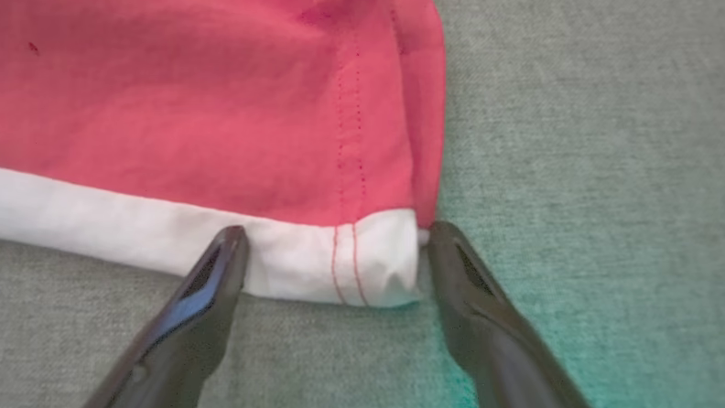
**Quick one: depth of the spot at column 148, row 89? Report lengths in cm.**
11.8 cm

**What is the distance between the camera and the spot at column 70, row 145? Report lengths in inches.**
4.4 in

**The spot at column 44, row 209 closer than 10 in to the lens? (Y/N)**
Y

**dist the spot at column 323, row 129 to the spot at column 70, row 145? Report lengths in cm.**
6.6 cm

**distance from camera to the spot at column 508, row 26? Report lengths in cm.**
14.5 cm

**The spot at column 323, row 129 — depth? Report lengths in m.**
0.120 m

